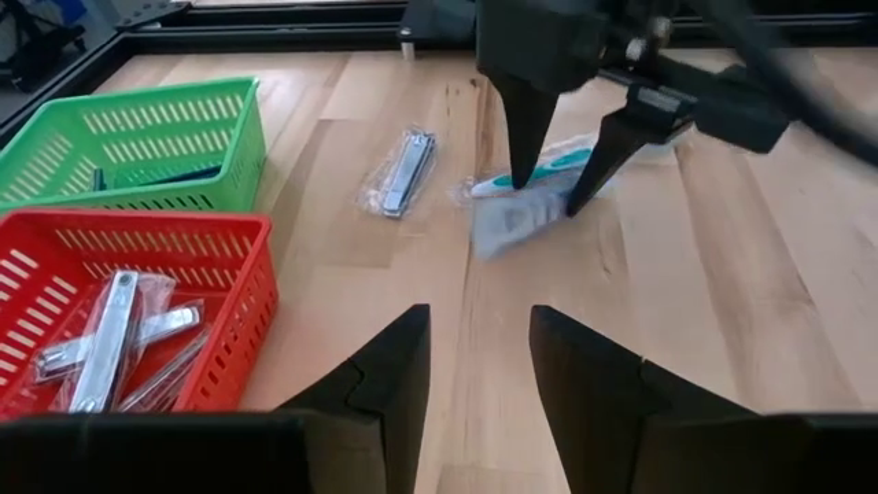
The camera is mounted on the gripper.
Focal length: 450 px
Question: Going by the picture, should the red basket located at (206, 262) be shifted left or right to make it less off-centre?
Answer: right

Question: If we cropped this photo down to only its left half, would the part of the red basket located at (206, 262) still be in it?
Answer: yes

